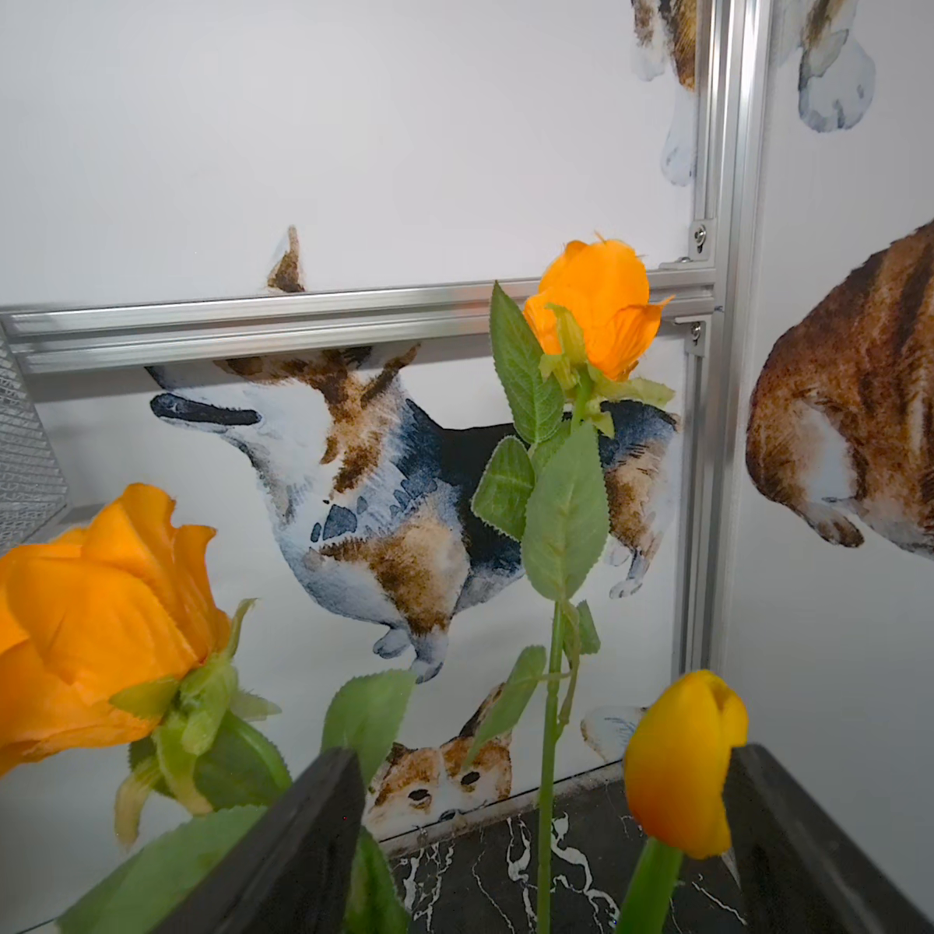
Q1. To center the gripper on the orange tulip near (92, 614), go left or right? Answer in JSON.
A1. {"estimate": "left"}

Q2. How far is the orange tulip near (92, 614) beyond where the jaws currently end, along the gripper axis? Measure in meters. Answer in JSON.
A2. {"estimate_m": 0.042}

